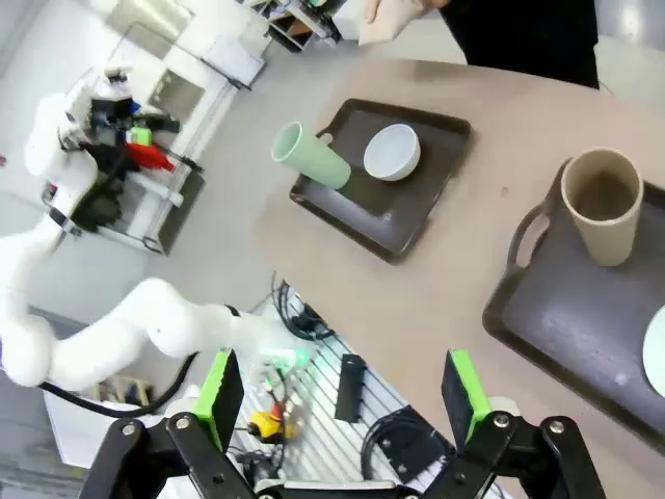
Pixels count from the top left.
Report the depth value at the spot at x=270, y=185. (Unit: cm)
Roughly 264.7 centimeters
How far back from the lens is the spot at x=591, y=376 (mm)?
Roughly 375 millimeters
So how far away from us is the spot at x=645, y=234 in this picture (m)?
Roughly 0.374 meters
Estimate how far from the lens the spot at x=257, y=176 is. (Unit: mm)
Roughly 2834 millimeters
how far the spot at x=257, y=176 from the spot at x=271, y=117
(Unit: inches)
Roughly 23.1 inches
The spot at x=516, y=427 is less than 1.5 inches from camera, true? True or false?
False
